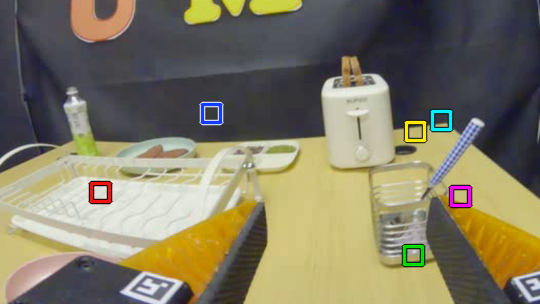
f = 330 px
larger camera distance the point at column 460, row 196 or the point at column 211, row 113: the point at column 211, row 113
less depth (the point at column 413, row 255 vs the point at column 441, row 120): the point at column 413, row 255
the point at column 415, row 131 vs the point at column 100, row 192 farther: the point at column 415, row 131
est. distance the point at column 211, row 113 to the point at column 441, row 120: 68 cm
